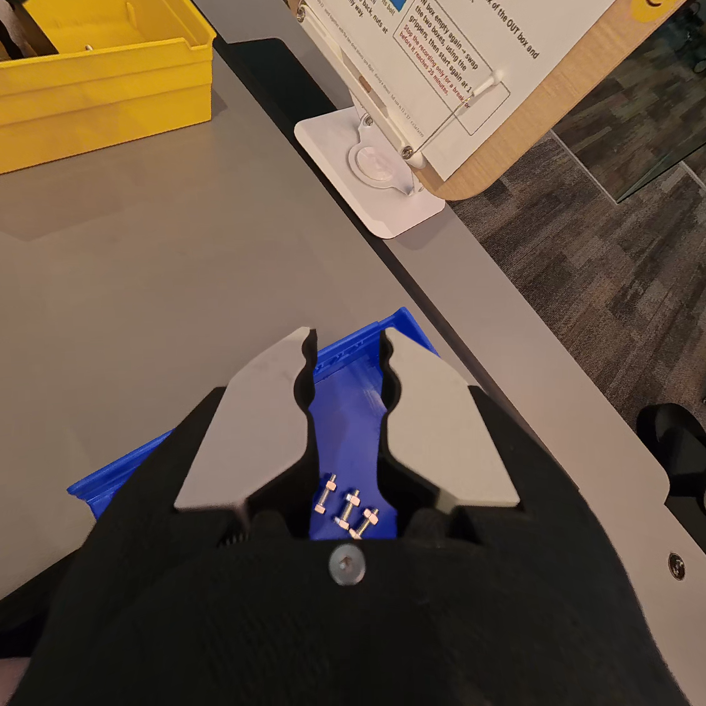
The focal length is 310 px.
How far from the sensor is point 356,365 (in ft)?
1.230

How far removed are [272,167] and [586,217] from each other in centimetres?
226.2

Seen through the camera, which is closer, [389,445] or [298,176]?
[389,445]

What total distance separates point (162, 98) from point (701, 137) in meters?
4.247

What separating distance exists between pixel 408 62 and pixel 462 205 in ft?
4.916

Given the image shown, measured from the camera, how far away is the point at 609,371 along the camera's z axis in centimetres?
155.8

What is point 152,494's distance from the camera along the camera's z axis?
0.065m

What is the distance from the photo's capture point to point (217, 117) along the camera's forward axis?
0.422m

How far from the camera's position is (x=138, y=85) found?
32.3 cm

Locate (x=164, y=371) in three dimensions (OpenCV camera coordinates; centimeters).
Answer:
(-19.1, 1.9, 31.2)

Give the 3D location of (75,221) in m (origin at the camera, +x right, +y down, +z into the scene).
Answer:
(-0.296, -0.140, 0.327)

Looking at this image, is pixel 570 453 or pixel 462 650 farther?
pixel 570 453

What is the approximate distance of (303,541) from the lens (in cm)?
5.4

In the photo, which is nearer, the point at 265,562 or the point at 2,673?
the point at 265,562

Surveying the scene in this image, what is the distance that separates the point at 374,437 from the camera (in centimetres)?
35.6

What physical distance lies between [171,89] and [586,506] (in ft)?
1.662

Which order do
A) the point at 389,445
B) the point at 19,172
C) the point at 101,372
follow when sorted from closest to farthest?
1. the point at 389,445
2. the point at 101,372
3. the point at 19,172

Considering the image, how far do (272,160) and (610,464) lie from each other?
0.652 m

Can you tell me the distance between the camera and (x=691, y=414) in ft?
4.979

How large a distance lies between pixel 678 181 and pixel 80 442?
3.946 m

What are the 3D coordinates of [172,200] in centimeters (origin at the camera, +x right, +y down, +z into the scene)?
(-21.6, -18.2, 36.7)

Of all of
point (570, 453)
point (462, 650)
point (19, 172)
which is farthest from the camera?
point (570, 453)

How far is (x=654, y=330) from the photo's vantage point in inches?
69.99
